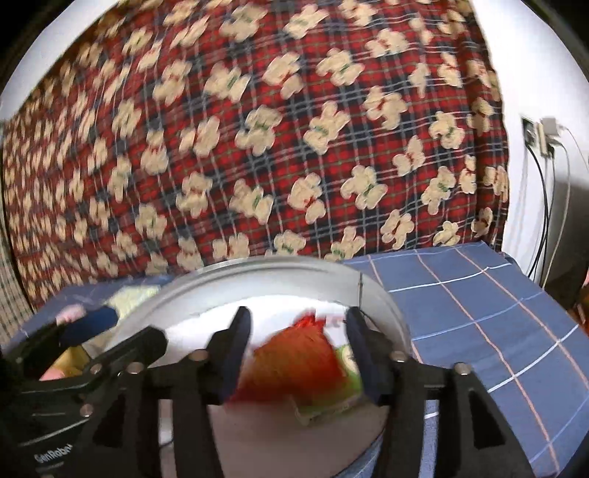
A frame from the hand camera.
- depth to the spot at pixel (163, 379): 2.6 inches
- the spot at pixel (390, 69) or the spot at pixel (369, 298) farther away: the spot at pixel (390, 69)
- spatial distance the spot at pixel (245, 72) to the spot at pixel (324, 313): 14.6 inches
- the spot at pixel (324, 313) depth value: 10.0 inches
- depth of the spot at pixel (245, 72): 10.4 inches
